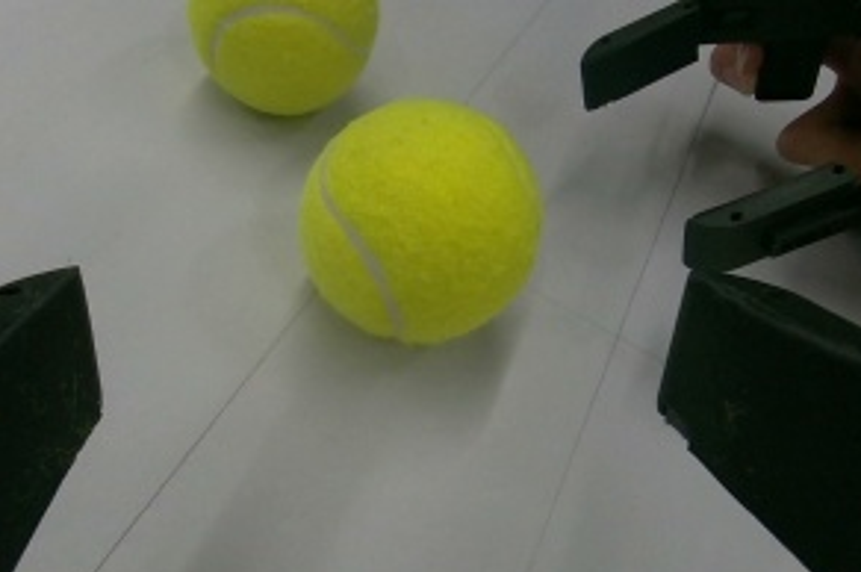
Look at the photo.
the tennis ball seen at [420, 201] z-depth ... 150 mm.
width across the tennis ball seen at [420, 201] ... 63 mm.
